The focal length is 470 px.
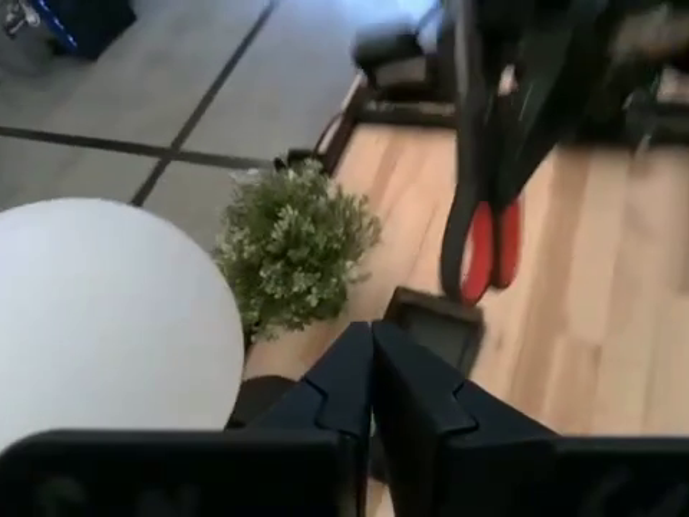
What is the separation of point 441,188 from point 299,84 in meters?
1.853

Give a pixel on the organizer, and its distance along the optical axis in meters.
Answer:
[435, 323], 0.561 meters

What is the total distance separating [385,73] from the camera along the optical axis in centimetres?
27.7

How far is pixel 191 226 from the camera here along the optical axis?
196.2cm

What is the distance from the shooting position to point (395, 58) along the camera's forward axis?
267mm

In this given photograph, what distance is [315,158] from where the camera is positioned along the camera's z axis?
28.78 inches

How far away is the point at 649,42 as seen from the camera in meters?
0.200

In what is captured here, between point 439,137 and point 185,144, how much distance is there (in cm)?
184.7

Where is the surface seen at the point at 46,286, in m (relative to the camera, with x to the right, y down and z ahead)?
(-0.152, 0.014, 0.230)

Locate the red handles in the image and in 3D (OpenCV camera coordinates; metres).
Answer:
[488, 249], at (0.063, -0.004, 0.205)

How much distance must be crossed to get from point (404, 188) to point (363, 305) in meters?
0.197

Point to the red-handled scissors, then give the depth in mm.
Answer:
(484,216), 200 mm

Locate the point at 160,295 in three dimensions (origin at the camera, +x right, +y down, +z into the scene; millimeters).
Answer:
(-105, 21, 260)

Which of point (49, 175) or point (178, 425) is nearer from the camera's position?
point (178, 425)

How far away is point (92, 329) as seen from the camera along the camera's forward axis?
0.769 feet

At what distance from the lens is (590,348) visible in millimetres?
512

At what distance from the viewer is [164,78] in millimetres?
2669

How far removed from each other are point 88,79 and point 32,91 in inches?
17.16

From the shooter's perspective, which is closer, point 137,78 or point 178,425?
point 178,425

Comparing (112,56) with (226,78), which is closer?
(226,78)
